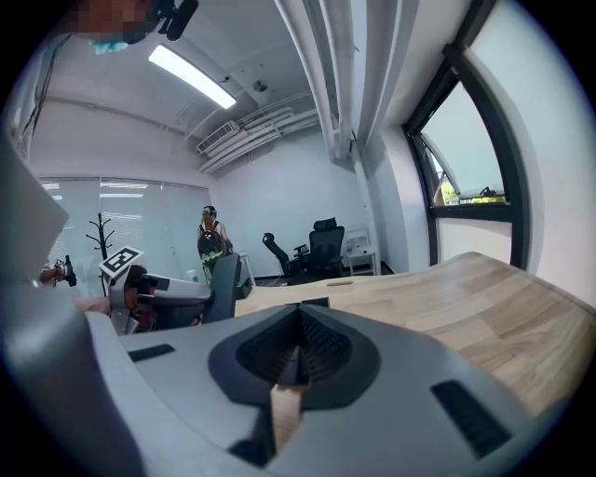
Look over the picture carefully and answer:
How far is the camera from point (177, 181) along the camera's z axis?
6.932 ft

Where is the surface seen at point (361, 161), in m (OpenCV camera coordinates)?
(0.978, -1.116, 1.866)

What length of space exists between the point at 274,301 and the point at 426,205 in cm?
148.9

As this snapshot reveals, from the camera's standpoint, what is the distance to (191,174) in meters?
2.413

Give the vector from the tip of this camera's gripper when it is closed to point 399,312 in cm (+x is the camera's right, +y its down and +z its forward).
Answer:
(28.5, 15.5, 19.4)

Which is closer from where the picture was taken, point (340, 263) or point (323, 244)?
point (340, 263)

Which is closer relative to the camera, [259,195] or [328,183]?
[328,183]

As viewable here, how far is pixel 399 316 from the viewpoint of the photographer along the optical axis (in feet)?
0.951

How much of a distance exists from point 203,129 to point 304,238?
3.030m

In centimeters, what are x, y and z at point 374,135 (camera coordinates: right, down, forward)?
(86.4, -111.0, 124.5)

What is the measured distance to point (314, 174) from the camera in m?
2.362

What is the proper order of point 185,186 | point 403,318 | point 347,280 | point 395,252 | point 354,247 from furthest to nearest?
point 185,186 > point 354,247 > point 395,252 > point 347,280 > point 403,318

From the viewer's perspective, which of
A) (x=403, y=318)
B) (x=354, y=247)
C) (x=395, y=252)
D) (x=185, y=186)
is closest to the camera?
(x=403, y=318)

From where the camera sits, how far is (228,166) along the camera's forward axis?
9.393 feet

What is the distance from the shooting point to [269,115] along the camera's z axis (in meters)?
1.911

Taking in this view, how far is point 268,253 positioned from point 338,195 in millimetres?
1744

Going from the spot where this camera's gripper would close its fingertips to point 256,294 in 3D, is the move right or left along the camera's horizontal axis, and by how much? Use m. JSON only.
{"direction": "left", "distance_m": 0.195}

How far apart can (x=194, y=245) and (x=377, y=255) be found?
3.137m

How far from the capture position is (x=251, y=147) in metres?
2.328

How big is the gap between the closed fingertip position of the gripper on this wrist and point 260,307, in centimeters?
49.8

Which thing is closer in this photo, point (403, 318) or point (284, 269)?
point (403, 318)

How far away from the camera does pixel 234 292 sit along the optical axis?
7.23 inches

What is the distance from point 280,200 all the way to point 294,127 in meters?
1.331

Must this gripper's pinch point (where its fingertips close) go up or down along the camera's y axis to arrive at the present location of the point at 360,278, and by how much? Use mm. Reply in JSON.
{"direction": "down", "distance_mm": 135}

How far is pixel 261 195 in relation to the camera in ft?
8.840

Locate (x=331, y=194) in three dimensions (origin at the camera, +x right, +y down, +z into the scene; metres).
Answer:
(0.601, -0.710, 2.320)

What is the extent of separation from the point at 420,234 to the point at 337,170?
5.500ft
